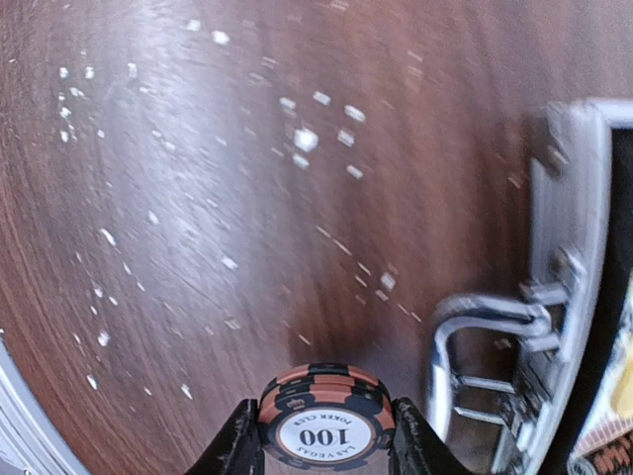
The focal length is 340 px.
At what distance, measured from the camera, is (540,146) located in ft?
0.29

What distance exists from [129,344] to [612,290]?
166 millimetres

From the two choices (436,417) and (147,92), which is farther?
(436,417)

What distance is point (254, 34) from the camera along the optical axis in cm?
8.2

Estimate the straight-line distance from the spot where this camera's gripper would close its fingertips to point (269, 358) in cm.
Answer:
3.1

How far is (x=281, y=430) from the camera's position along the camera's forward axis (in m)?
0.08

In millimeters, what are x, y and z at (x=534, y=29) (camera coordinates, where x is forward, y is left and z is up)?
(78, -68, 65)

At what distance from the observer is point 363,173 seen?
0.09 metres

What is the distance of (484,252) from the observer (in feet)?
0.33

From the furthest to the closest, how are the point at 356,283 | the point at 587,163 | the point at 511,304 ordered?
1. the point at 356,283
2. the point at 511,304
3. the point at 587,163

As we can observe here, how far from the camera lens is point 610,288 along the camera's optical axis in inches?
2.63

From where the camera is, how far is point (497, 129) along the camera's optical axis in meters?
0.09

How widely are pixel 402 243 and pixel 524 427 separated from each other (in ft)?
0.25

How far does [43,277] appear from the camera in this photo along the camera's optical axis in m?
0.11

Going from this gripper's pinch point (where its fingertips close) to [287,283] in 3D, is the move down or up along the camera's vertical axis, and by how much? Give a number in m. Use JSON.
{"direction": "up", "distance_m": 0.040}

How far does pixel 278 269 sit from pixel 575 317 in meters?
0.09

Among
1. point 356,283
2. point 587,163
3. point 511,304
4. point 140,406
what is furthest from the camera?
point 140,406

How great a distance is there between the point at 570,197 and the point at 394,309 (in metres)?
0.06

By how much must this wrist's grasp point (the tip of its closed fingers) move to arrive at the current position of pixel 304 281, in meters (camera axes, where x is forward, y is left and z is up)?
(0.011, 0.007, 0.040)

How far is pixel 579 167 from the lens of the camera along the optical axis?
0.07m

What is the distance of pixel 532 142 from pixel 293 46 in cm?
7.8

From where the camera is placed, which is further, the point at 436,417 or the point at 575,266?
the point at 436,417

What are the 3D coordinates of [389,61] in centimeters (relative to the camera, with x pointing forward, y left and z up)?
(8.4, -1.9, 4.8)

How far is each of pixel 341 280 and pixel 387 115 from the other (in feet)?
0.17

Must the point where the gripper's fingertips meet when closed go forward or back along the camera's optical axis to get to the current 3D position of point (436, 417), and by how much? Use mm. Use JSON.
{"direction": "forward", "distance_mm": 17}

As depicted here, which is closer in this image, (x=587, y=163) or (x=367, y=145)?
(x=587, y=163)

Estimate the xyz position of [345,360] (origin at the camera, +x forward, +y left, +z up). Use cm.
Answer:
(11.2, -0.8, -4.4)
